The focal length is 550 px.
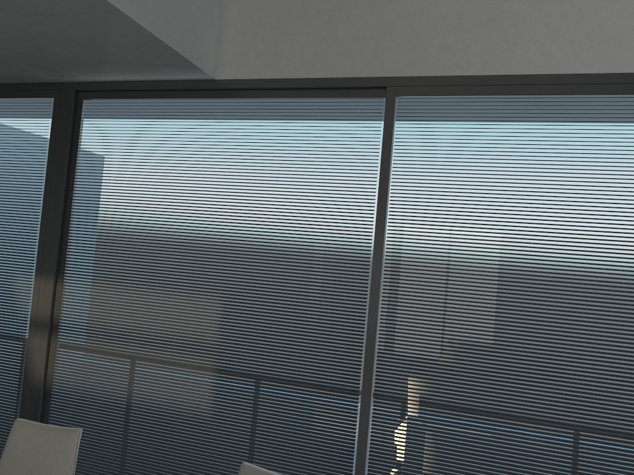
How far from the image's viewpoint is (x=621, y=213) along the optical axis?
95.9 inches

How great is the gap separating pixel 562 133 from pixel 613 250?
22.7 inches

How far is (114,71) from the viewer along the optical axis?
3.09 metres

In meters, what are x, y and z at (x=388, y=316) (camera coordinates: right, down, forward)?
(0.35, 0.39, 2.70)

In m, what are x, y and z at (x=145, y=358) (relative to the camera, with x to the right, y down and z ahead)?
(-0.96, 0.68, 3.08)

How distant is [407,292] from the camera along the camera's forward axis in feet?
8.78

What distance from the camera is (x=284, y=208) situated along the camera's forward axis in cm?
293

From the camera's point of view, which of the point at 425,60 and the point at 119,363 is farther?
the point at 119,363

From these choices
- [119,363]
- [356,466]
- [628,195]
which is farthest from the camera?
[119,363]

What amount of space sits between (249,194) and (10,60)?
1536mm

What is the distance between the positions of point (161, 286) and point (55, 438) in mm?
1029

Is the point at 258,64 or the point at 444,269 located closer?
the point at 444,269

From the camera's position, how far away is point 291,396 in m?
2.81

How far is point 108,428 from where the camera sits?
3115 mm

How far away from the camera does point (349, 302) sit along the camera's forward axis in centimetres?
279

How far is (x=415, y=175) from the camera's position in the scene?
2710 mm

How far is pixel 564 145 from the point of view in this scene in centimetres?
252

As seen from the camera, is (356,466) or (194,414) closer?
(356,466)

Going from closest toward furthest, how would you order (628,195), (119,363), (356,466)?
1. (628,195)
2. (356,466)
3. (119,363)

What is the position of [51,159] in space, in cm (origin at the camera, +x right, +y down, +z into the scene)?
(-163, -48, 337)

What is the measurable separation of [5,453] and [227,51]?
2.23 m

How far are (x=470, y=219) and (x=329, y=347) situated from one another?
95 cm

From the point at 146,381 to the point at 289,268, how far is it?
105cm
